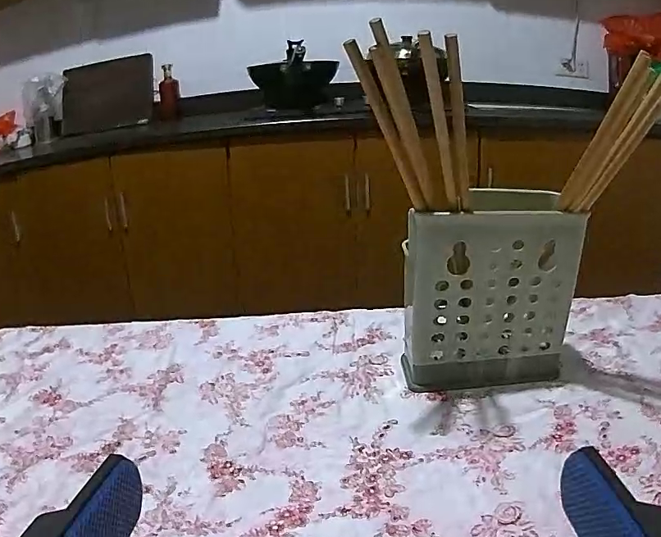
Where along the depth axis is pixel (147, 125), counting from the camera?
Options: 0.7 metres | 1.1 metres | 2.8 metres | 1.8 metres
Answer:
1.8 metres
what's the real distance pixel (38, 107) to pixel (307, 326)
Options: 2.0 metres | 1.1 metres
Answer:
2.0 metres
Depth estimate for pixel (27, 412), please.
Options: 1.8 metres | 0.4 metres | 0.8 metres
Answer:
0.4 metres
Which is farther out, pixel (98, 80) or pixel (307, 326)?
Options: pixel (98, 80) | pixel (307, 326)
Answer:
pixel (98, 80)
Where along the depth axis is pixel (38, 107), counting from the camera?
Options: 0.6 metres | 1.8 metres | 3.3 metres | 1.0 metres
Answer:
1.8 metres
